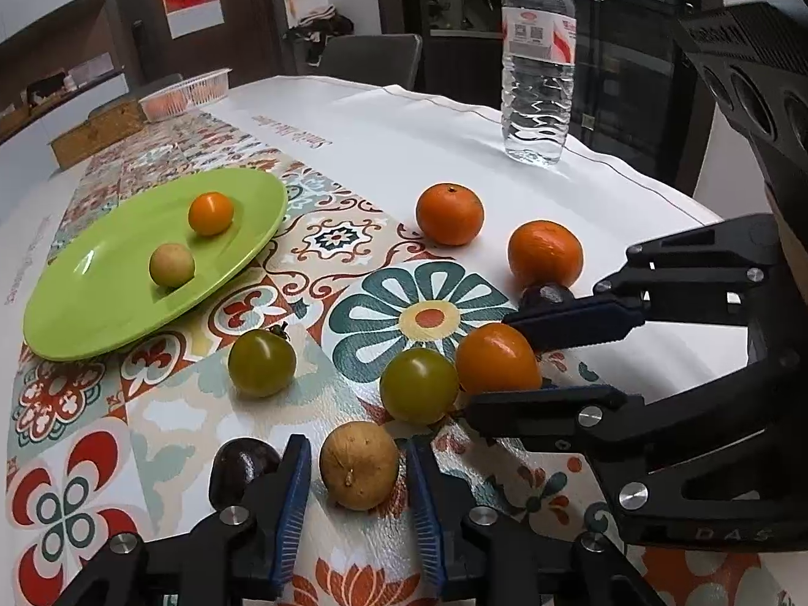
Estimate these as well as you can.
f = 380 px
Ignoring how they appear in the image, which is bigger: the tan round fruit located at 360,457 or the small orange fruit located at 448,211?
The small orange fruit
Relative to the tan round fruit located at 360,457, is the plastic basket located at 203,89 closer to or farther from the camera?
Farther
What 3D move in camera directions (left/right, up/down, forward/back) takes the small orange fruit located at 448,211 to the position of the plastic basket located at 203,89?
Left 42.9 centimeters, up 56.5 centimeters, forward 51.9 centimeters
From where the camera sits, is the plastic basket located at 203,89 farther or closer than the green plate located at 98,299?
Farther
Is the plastic basket located at 203,89 to the right of the tan round fruit located at 360,457 or to the left of it, in the image?
Left
From the camera's view, to reach the green plate located at 98,299, which way must the tan round fruit located at 360,457 travel horizontally?
Left
In the wrist camera image, which vertical direction is the small orange fruit located at 448,211 from the tan round fruit located at 360,457? Reply with down or up.
Up
